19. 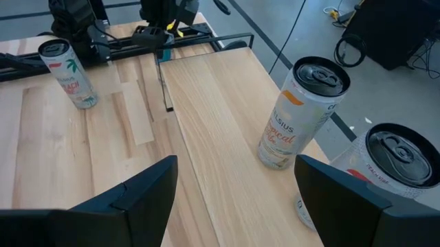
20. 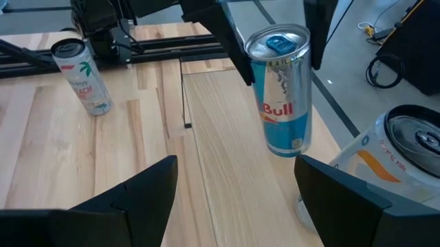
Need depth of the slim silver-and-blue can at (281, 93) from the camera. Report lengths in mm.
188
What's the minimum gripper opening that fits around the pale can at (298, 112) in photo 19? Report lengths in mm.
55
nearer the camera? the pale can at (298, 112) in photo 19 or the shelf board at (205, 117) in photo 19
pale can
